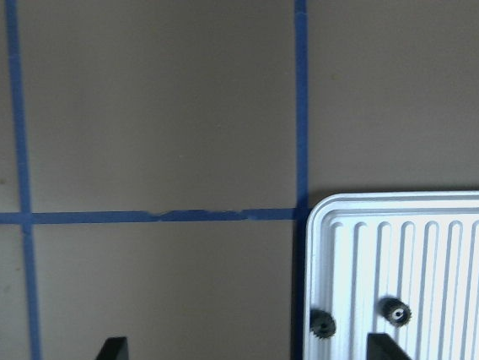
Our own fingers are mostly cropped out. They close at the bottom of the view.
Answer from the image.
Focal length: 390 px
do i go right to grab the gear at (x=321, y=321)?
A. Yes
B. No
A
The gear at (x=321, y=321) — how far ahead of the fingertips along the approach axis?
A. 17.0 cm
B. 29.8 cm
A
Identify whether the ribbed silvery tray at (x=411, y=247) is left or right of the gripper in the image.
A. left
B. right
B
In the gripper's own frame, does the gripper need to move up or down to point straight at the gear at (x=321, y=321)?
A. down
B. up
A
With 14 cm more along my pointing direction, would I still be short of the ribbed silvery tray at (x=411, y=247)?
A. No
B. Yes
B
